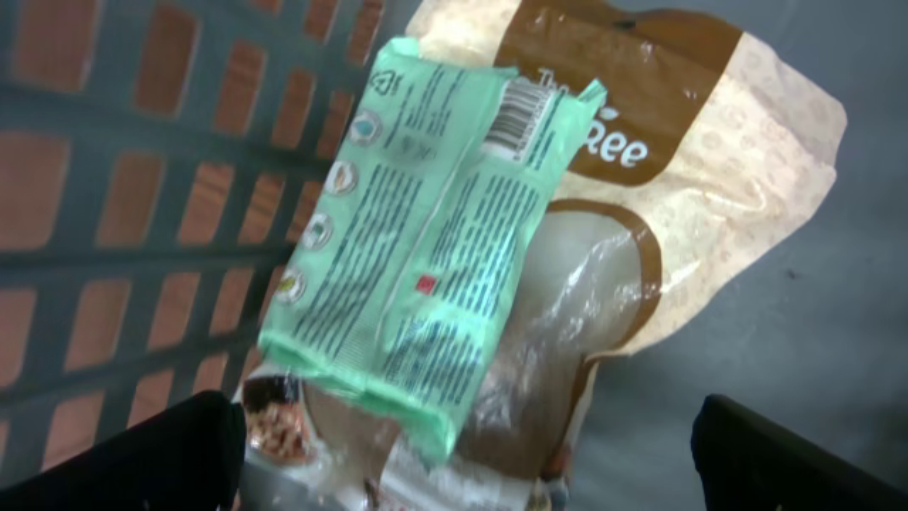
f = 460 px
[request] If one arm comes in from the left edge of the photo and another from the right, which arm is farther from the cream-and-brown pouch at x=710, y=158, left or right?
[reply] left
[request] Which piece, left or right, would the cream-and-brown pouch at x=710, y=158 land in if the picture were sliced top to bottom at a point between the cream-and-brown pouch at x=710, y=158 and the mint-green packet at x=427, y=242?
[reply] right
